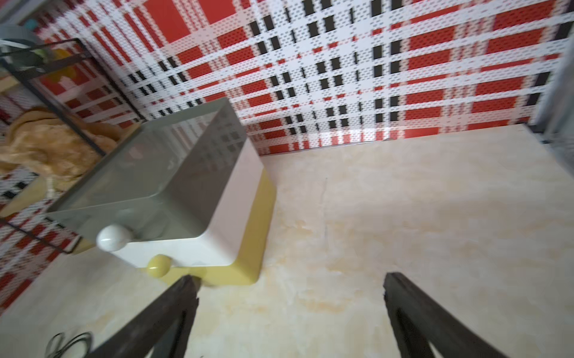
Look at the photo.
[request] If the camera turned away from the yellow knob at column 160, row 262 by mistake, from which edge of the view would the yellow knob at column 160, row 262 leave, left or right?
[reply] left
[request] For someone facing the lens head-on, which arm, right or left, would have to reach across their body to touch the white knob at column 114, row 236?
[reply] left
